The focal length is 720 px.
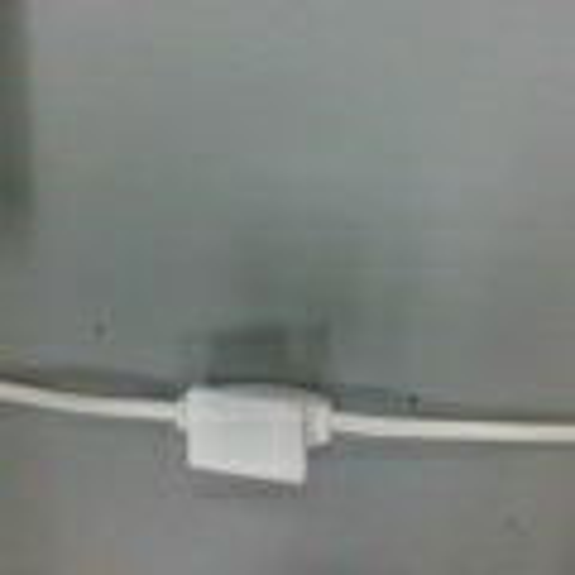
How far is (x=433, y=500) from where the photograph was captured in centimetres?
28.7

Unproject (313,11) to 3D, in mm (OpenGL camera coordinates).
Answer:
(1, 100, -245)

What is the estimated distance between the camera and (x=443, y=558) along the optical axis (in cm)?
29.1

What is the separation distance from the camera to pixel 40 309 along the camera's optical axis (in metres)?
0.276

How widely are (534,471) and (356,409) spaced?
73 mm

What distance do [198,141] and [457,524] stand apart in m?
0.177

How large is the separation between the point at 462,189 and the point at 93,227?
13.4 cm

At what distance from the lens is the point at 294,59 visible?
24.9 centimetres

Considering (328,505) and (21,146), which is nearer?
(21,146)

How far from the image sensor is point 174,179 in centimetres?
26.1

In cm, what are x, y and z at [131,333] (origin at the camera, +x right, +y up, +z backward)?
(-6.8, -0.9, -27.7)

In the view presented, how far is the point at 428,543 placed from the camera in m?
0.291

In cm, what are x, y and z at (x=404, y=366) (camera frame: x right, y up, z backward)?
(3.6, -2.1, -27.4)

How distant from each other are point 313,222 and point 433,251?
45mm

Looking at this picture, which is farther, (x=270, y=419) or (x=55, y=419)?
(x=55, y=419)

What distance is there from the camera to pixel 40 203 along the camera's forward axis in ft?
0.872

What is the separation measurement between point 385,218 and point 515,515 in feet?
0.418

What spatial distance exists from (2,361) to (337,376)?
129 millimetres

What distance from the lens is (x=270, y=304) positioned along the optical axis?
27.1cm

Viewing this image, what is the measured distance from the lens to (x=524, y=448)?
28.1 centimetres

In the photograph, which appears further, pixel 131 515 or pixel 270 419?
pixel 131 515
